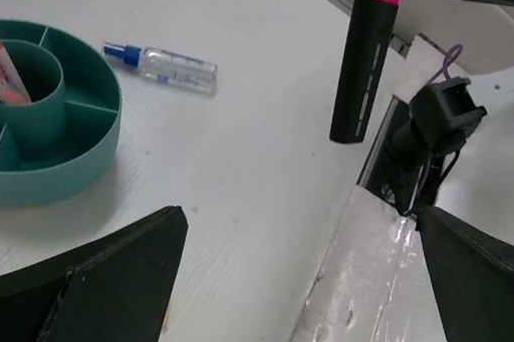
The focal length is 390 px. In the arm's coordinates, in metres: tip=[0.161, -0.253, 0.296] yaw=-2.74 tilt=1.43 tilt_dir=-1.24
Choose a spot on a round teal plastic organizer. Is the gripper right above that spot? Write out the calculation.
Round teal plastic organizer: at (56, 141)
Where the gripper would land: (185, 324)
Gap right in the picture ≈ -0.142 m
Gap up in the picture ≈ 0.137 m
Picture right, in the arm's axes = (cos(yaw), sin(yaw)) = (cos(-2.74), sin(-2.74)) = (-0.920, -0.391)
Picture up, in the arm's axes = (-sin(yaw), cos(yaw)) = (0.391, -0.920)
Move = gap right * picture right + gap up * picture up = -0.142 * (-0.920, -0.391) + 0.137 * (0.391, -0.920) = (0.184, -0.071) m
Goal = tip + move = (0.161, -0.253) + (0.184, -0.071) = (0.345, -0.324) m
Length of the move = sqrt(0.184^2 + (-0.071)^2) = 0.197 m
Lined up (within 0.02 m)? 0.197 >= 0.02, so no
